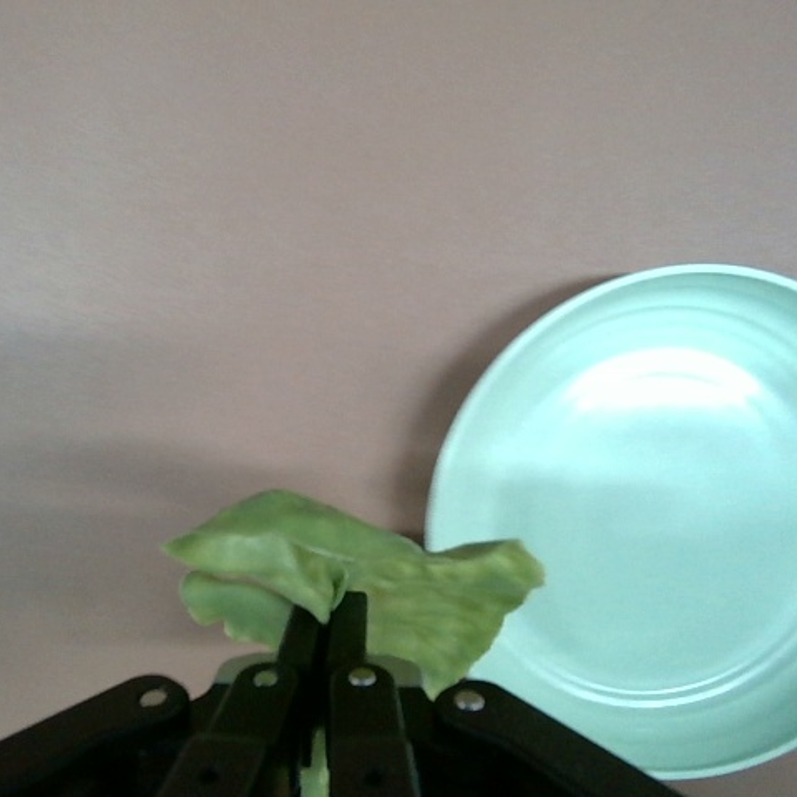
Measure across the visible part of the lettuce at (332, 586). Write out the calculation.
Physical size ≈ 7.4 cm
Endpoints: (165, 550), (500, 622)
Size in the image = √((500 − 165)² + (622 − 550)²) = 343 px
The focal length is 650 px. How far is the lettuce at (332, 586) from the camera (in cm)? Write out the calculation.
Distance from the camera = focal length × physical size / size in the image = 650 × 7.4 / 343 = 14.0 cm
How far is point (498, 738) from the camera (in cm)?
10.1
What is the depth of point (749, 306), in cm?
23.9
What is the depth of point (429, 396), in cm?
25.1
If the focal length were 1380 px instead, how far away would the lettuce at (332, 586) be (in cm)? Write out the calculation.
Distance from the camera = focal length × physical size / size in the image = 1380 × 7.4 / 343 = 29.8 cm
